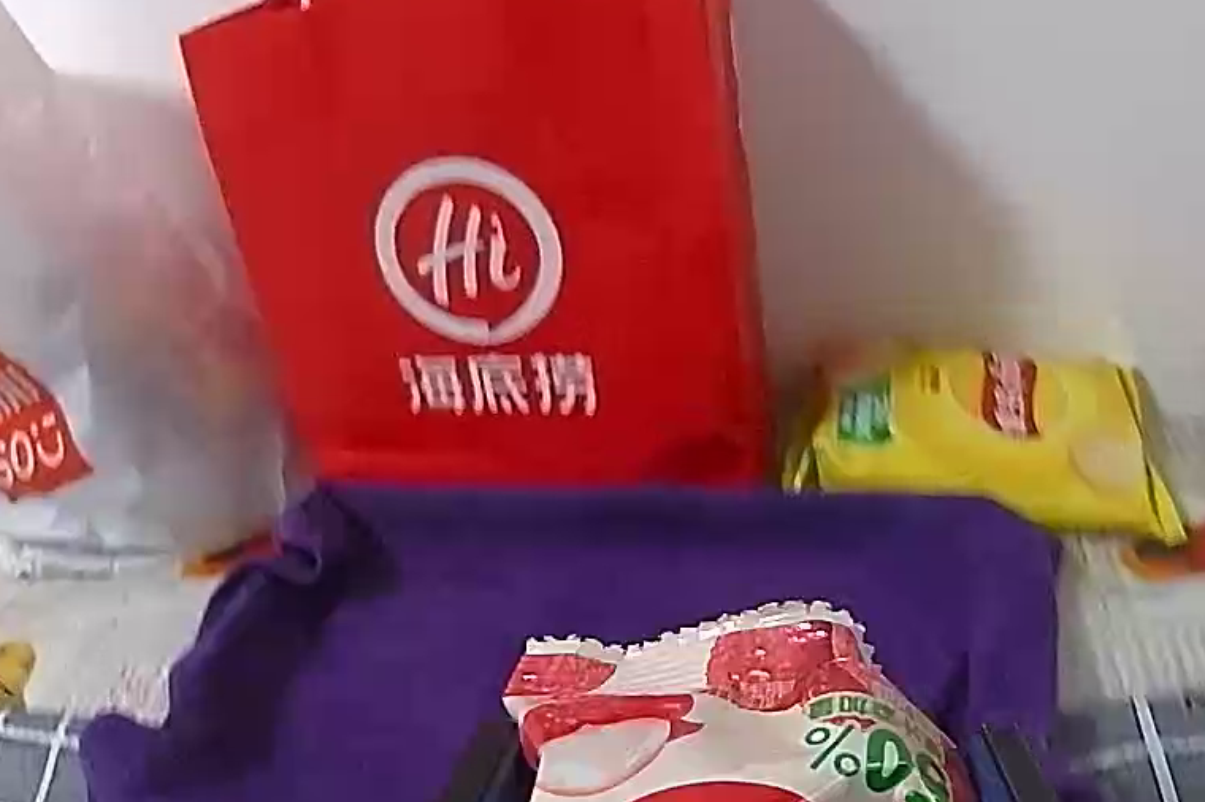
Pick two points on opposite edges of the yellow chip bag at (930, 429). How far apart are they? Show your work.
True span ~ 16.8 cm
Endpoints: (813, 417), (1149, 453)
Span in the image = sqrt((1149 - 813)**2 + (453 - 417)**2) = 338 px
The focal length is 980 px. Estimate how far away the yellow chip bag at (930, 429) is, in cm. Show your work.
Depth = focal length * true span / span in the image = 980 * 16.8 / 338 = 48.7 cm
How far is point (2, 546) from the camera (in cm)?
47.2
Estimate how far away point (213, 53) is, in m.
0.337
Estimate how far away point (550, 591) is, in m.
0.442
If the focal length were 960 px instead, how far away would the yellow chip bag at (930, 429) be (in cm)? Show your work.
Depth = focal length * true span / span in the image = 960 * 16.8 / 338 = 47.7 cm
